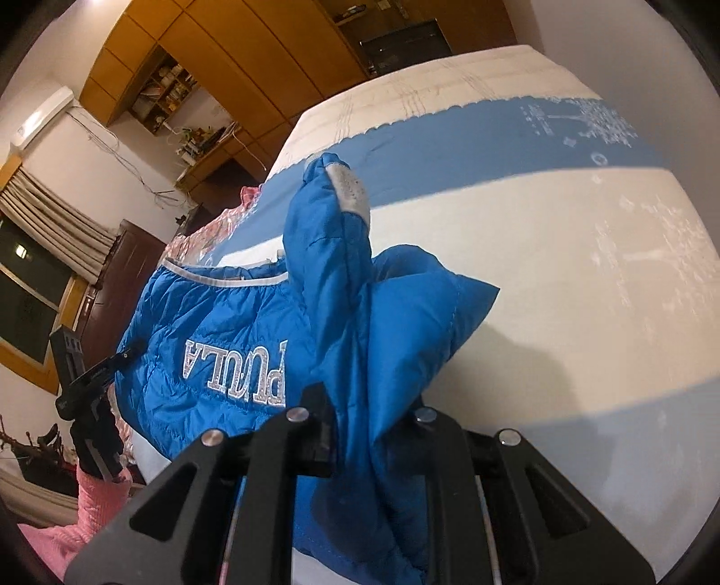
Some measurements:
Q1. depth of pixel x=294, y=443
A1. 2.8 in

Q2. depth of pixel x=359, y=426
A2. 3.4 in

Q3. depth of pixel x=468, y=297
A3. 4.2 in

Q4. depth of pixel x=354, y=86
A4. 60.4 in

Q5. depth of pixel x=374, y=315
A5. 4.2 in

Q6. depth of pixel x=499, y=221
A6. 13.1 in

